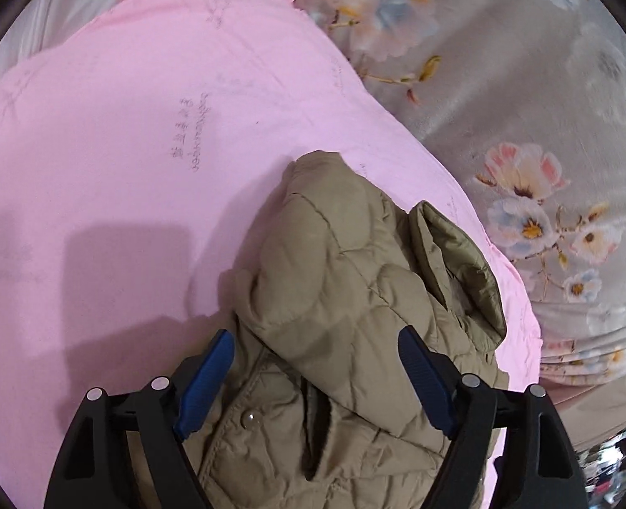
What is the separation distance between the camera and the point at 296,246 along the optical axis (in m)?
0.149

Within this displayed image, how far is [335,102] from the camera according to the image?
322 millimetres

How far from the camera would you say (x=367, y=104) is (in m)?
0.400

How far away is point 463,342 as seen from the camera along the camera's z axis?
213mm

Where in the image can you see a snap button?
(250, 419)

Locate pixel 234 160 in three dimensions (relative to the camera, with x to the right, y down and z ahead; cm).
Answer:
(-6.7, -8.0, 20.1)

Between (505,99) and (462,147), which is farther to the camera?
(462,147)

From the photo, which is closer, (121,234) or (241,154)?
(121,234)

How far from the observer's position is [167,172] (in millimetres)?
160

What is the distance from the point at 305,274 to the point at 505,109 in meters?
0.505

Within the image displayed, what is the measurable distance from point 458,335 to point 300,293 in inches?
6.98

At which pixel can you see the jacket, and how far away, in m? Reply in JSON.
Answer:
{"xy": [336, 273], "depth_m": 0.155}

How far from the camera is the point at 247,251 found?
0.593ft

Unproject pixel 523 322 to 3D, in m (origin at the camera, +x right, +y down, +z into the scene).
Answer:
(0.684, 0.219, 0.601)

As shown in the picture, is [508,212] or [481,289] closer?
[481,289]

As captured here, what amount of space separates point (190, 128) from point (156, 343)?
171 millimetres

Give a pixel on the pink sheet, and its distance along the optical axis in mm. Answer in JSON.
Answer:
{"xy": [106, 156], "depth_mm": 130}

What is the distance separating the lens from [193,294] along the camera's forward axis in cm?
14.6

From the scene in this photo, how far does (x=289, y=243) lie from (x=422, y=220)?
0.592 ft

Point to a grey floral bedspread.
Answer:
(524, 93)

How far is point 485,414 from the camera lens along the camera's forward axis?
50 millimetres
